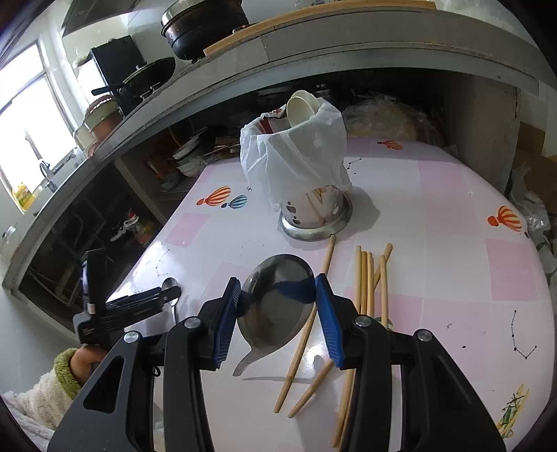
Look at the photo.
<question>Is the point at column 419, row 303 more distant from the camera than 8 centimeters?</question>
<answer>Yes</answer>
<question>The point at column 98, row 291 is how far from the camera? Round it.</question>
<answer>18 centimeters</answer>
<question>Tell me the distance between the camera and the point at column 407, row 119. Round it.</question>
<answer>41 centimeters</answer>
